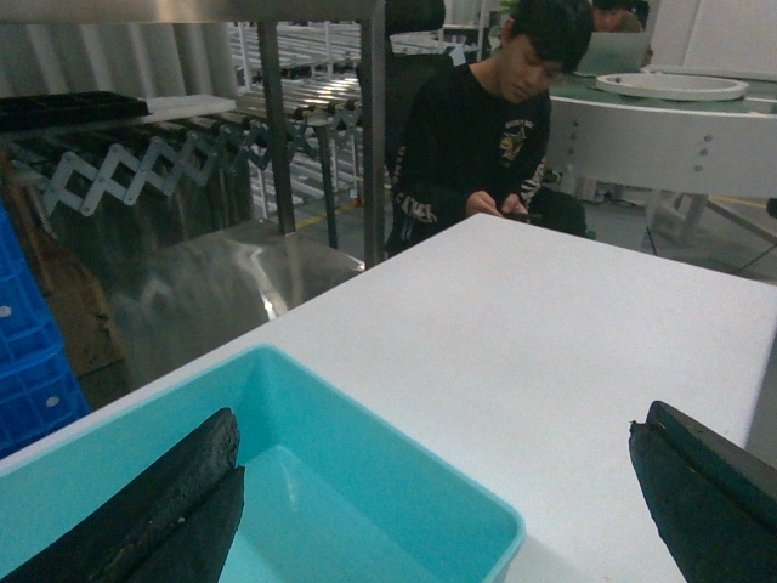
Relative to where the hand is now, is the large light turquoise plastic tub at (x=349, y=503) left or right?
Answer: Left.
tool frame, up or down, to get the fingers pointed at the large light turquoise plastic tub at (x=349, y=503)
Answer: Down.
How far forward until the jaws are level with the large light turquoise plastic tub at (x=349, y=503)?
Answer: 16.5 cm.
